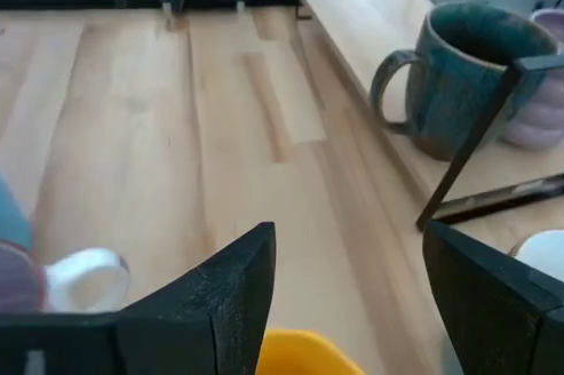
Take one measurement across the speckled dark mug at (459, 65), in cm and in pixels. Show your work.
Physical size ≈ 13.6 cm
Edge pixels: (395, 131), (511, 13)
Apparent size = √((511 - 395)² + (131 - 13)²) = 165 px
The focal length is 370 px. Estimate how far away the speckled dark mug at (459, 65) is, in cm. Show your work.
Distance from the camera = focal length × physical size / apparent size = 370 × 13.6 / 165 = 30.5 cm
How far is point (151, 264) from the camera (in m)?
0.293
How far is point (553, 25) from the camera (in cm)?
33.5
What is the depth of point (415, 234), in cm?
34.1
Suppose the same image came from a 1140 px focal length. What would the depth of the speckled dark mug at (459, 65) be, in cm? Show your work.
Distance from the camera = focal length × physical size / apparent size = 1140 × 13.6 / 165 = 94.0 cm
